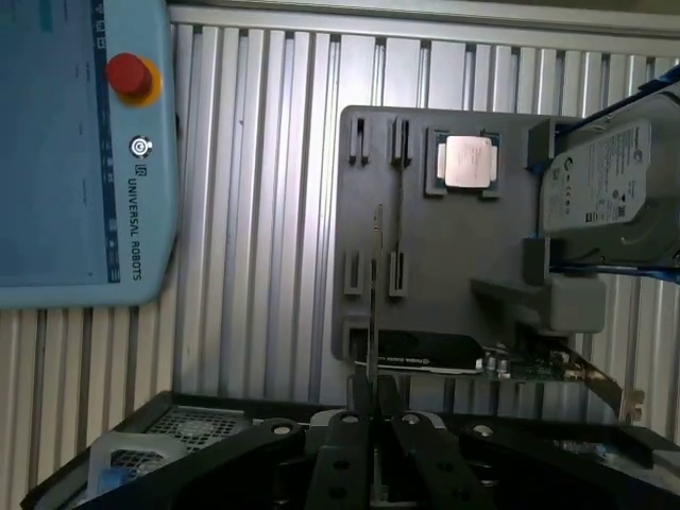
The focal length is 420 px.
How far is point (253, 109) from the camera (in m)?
0.363
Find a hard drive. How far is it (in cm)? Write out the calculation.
Position in the image: (606, 186)
Opposite edges: (609, 114), (609, 266)
Apparent size = 266 - 114 = 152 px
Physical size ≈ 9.9 cm
Distance from the camera = focal length · physical size / apparent size = 420 · 9.9 / 152 = 27.4 cm
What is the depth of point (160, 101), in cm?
32.0
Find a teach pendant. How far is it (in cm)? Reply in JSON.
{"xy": [75, 158], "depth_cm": 32.5}
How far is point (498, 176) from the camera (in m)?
0.346
